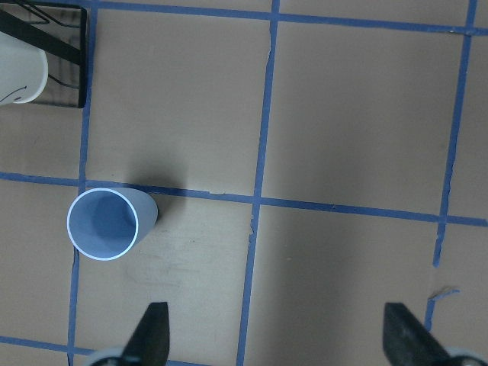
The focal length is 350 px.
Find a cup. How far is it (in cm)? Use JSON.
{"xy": [109, 220], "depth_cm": 45.3}
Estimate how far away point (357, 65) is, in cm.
44.8
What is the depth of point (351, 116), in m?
0.453
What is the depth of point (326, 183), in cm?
46.1
